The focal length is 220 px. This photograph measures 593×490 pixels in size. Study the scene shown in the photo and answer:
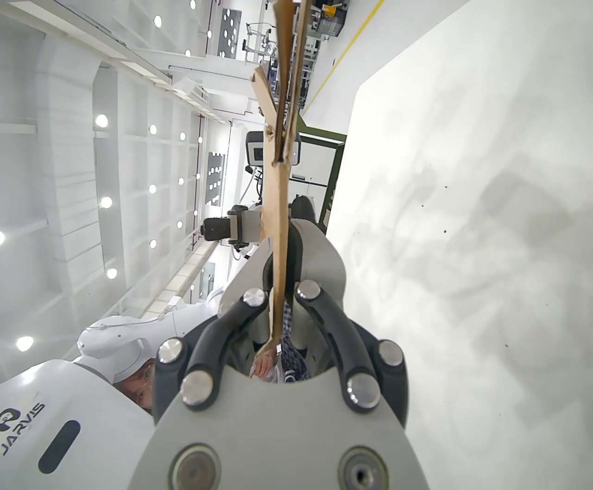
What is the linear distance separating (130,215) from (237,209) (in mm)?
5406

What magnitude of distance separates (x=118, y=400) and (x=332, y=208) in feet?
2.10

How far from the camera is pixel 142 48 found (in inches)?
145.22

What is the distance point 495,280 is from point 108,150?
5.37 meters

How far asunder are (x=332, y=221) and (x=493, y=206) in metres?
0.47

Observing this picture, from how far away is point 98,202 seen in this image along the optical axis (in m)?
3.98

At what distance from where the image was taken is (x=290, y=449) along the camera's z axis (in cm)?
4.8

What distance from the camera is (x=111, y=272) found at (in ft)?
14.10

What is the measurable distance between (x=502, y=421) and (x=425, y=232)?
7.70 inches

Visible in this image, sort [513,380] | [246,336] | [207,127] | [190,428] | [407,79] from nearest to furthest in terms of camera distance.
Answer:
1. [190,428]
2. [246,336]
3. [513,380]
4. [407,79]
5. [207,127]

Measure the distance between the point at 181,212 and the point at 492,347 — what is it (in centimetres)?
705.7

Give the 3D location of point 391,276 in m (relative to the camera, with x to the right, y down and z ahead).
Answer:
(0.156, 0.060, 0.337)

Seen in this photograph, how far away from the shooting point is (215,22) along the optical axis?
5151mm

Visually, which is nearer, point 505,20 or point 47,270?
point 505,20

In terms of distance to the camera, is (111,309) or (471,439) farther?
(111,309)

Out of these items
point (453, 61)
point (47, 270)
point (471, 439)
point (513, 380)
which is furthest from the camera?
point (47, 270)

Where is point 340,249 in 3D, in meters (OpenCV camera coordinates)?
(0.125, 0.031, 0.553)

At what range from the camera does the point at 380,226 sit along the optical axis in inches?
15.21

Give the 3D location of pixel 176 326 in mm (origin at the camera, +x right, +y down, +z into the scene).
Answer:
(-273, 213, 526)

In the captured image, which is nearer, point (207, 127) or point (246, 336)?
point (246, 336)

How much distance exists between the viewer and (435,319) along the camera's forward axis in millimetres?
245

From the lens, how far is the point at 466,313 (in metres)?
0.21

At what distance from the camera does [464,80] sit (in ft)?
0.76
